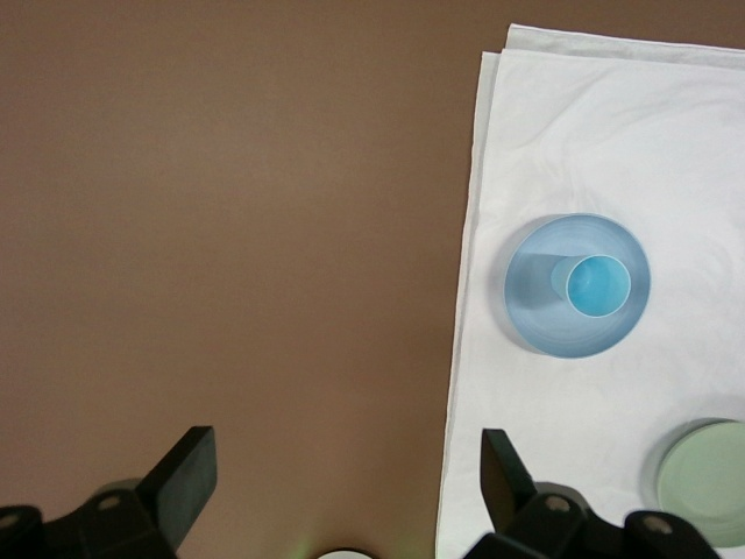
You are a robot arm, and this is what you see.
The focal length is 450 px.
Suppose the cup moved straight down the image without any sideways drift. Would it end up in the left half of the frame? no
For a grab at the centre of this view, which way would the grab be too far relative to the cup, left or right? left
Suppose the length of the cup minus the length of the blue plate at (544,319) came out above zero. Must something have gone wrong? yes
Hooking the blue plate at (544,319) and towing it rightward across the picture would take it which way, toward the centre or away from the centre? away from the centre
If only a small saucer is free to put one down on, which would fit on it less easily, the blue plate at (544,319) or the cup? the blue plate
